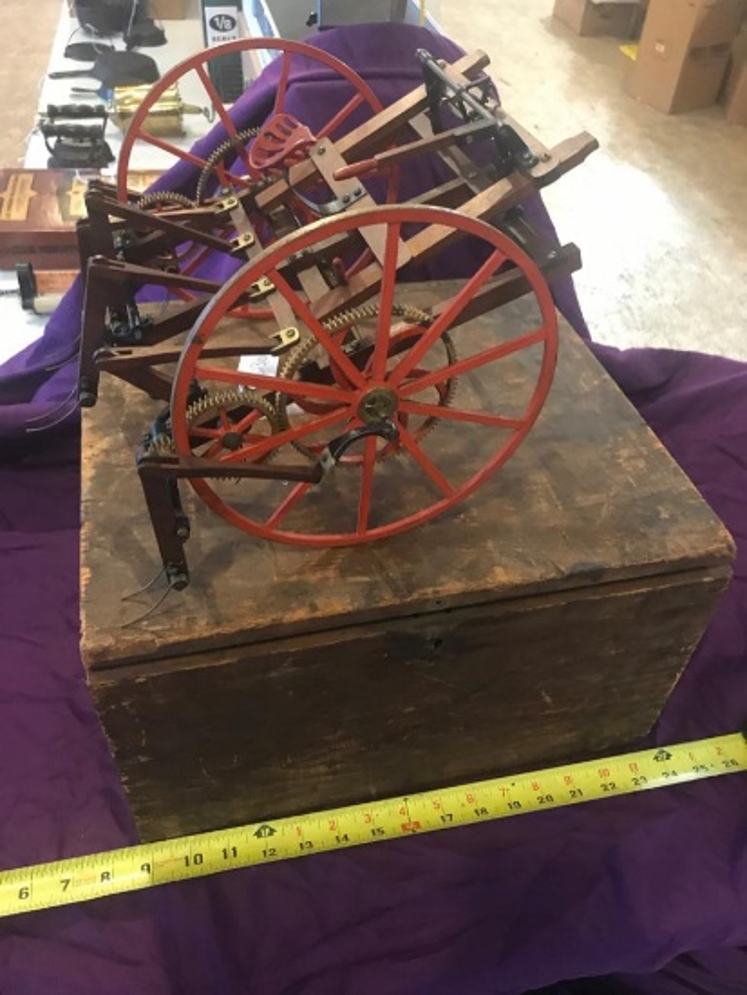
* **the red spoked wheel at (375, 382) distance to camera:** 76.2 cm
* **depth reading for the wooden carry case at (397, 623):** 80.8 cm
* **the salesman sample hay tedder at (328, 306) range from camera:** 75.8 cm
* **depth to the point at (606, 521):** 85.0 cm
